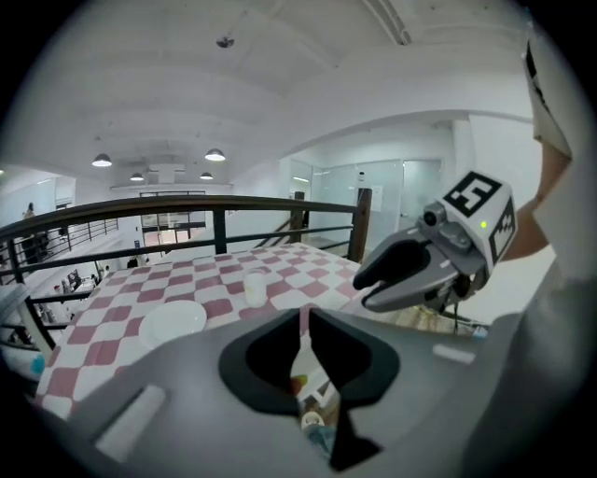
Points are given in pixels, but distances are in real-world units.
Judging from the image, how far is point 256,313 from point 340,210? about 122.1 centimetres
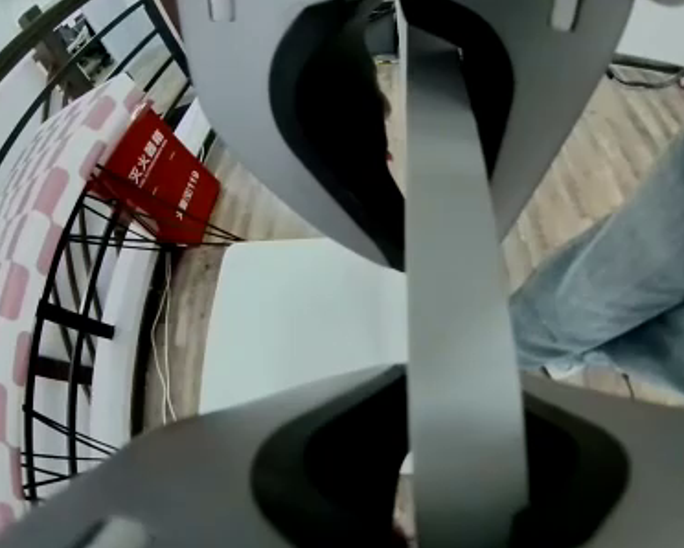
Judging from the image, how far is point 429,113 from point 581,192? about 113.1 centimetres
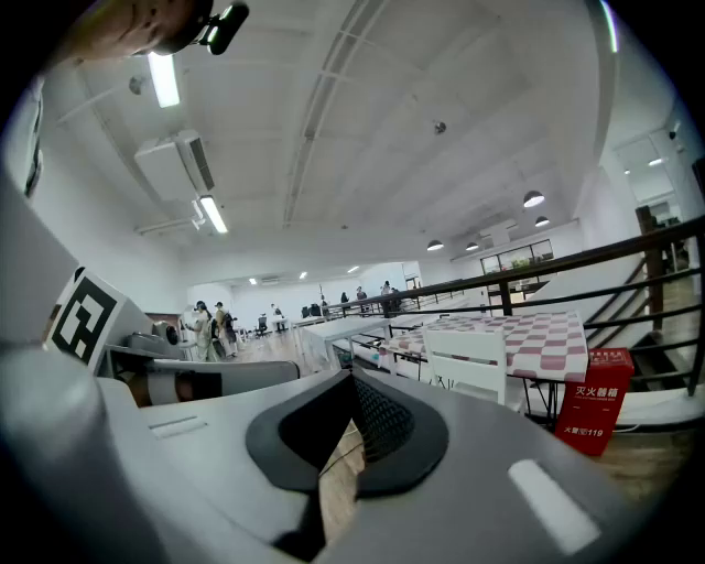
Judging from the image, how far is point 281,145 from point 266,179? about 74.8 centimetres
